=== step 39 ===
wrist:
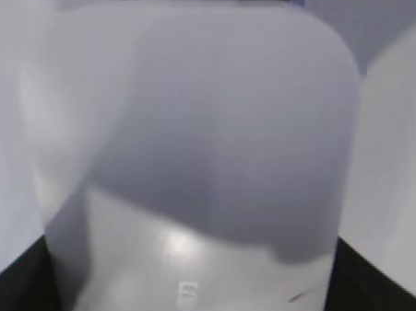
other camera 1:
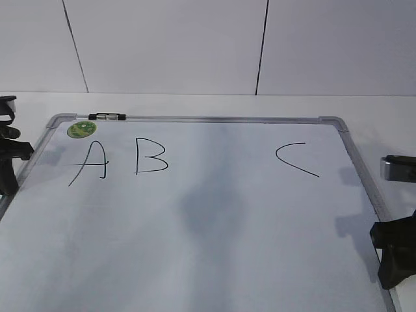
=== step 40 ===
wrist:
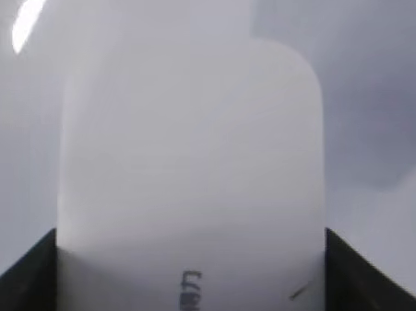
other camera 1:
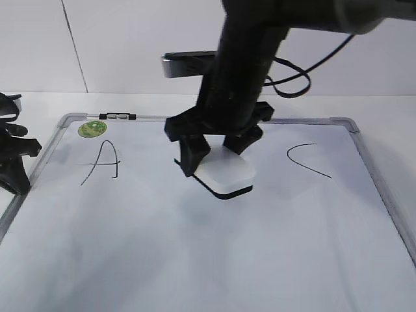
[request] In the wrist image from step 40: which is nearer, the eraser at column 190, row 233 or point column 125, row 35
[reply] the eraser at column 190, row 233
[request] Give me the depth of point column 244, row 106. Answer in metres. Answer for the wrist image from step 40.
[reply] 0.107 meters
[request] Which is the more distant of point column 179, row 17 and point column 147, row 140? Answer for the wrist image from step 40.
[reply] point column 179, row 17
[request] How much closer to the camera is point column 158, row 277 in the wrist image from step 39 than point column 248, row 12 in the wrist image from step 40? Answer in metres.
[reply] 0.124 meters
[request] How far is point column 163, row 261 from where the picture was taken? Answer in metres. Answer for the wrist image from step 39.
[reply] 0.099 meters
